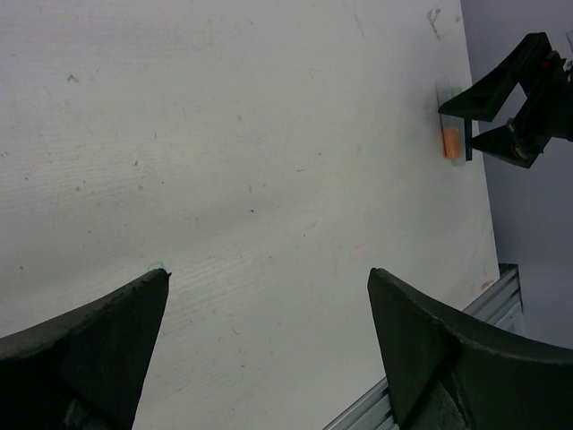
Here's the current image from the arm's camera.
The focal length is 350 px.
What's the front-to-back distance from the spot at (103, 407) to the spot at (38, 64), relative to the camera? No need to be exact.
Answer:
Approximately 136 mm
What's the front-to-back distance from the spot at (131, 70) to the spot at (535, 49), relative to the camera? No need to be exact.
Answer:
Approximately 109 mm
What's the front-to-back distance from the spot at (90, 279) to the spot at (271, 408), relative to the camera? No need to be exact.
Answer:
Approximately 89 mm
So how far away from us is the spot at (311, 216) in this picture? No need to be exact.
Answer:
Approximately 366 mm
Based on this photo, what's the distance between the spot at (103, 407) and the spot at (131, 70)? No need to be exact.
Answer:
Approximately 246 mm
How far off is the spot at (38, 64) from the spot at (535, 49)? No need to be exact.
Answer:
Approximately 461 mm
